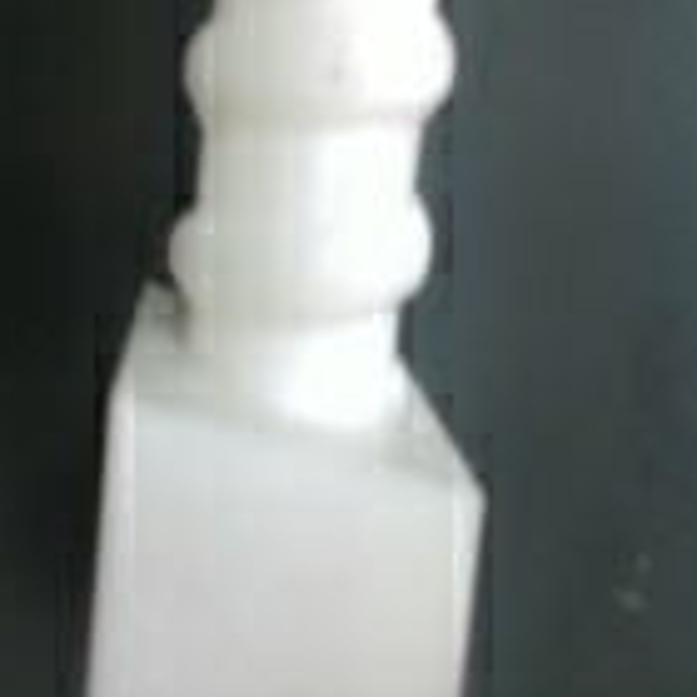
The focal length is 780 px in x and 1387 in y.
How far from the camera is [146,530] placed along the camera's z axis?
0.201ft

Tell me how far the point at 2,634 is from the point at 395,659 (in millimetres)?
50

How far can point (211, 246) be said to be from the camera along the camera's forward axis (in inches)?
2.68

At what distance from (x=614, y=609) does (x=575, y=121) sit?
0.035m

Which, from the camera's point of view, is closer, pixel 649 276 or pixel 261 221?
pixel 261 221

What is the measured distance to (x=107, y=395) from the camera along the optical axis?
0.287 feet

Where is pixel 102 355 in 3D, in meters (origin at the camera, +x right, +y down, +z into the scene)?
(-0.028, 0.000, 0.087)

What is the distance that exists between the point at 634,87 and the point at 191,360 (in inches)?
2.20

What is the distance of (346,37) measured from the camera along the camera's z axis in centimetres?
6.5

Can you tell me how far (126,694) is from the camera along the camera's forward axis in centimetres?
6.2

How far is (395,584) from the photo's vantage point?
0.213 feet

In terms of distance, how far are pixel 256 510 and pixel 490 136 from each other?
0.042 metres

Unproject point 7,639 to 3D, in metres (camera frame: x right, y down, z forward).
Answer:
(-0.040, 0.019, 0.089)

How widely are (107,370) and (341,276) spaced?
0.113 feet

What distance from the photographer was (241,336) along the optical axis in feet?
0.217

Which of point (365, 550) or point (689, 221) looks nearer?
point (365, 550)

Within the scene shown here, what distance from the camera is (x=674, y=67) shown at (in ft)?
0.306

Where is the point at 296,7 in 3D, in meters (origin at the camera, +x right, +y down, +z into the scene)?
(-0.004, -0.016, 0.065)

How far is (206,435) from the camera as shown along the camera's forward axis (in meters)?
0.061

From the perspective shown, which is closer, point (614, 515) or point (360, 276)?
point (360, 276)
